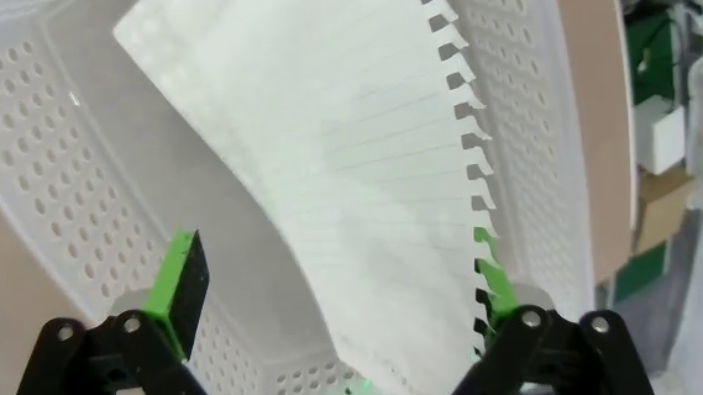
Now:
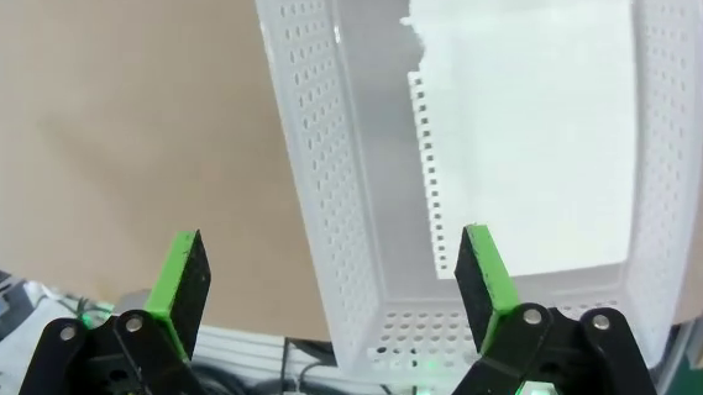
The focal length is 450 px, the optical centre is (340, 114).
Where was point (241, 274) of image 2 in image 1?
hidden
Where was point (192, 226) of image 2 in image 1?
hidden
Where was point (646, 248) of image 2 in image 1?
[537, 236]
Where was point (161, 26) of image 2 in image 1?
out of view
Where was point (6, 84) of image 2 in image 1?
out of view
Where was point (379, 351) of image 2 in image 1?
out of view
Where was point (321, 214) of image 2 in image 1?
hidden
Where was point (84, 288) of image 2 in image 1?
out of view
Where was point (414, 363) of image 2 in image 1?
out of view
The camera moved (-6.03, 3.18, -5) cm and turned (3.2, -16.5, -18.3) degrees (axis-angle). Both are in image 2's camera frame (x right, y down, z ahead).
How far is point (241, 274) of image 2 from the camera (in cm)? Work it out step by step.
Same point in image 1: hidden, so can't triangulate
Depth: about 36.5 cm
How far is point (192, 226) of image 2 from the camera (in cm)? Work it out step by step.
Same point in image 1: hidden, so can't triangulate
Depth: about 36.5 cm
